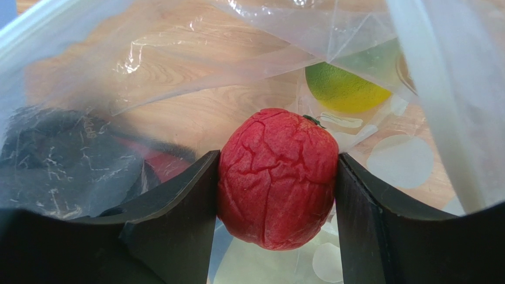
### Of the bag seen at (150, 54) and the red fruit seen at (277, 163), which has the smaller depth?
The red fruit.

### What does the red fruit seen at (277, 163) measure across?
0.051 m.

